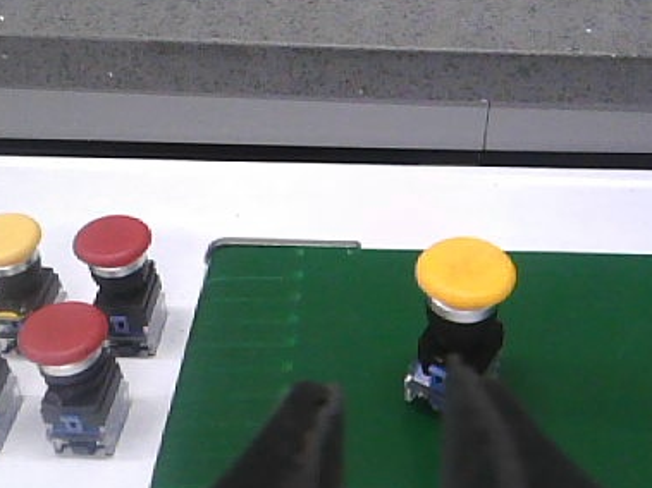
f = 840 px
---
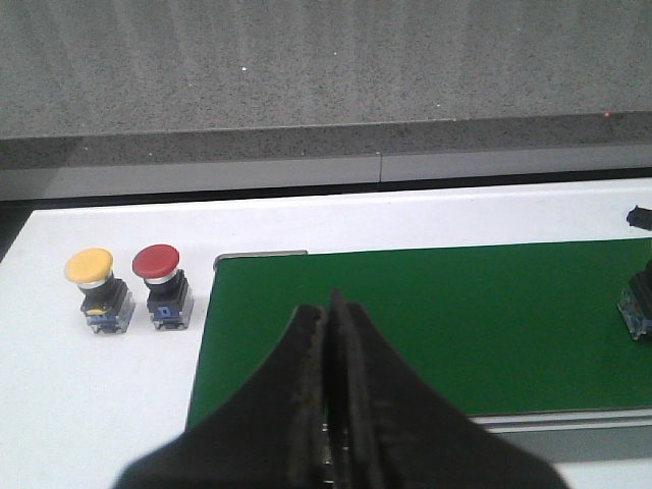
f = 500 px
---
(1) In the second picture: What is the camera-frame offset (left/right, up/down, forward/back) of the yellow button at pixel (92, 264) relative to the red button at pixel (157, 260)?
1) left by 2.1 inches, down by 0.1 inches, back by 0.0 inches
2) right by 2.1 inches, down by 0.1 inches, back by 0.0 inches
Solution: 1
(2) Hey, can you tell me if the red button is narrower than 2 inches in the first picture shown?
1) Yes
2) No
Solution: 1
